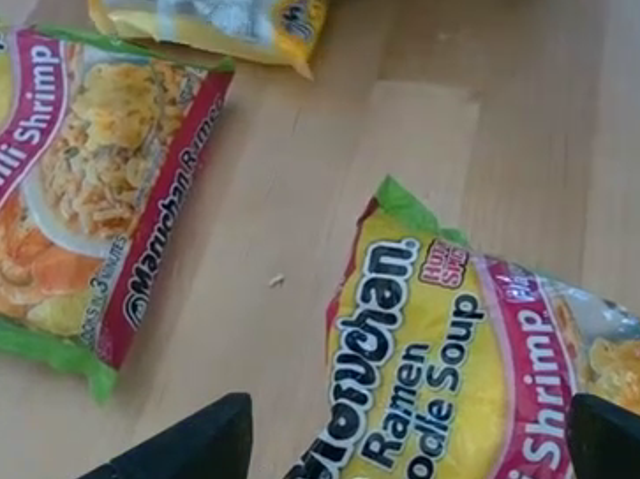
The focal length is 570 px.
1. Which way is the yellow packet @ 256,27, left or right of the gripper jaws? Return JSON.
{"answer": "left"}
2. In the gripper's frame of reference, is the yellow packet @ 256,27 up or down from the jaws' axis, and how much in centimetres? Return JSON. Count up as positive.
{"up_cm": 8.9}
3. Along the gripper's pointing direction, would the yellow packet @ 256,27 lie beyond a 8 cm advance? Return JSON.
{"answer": true}
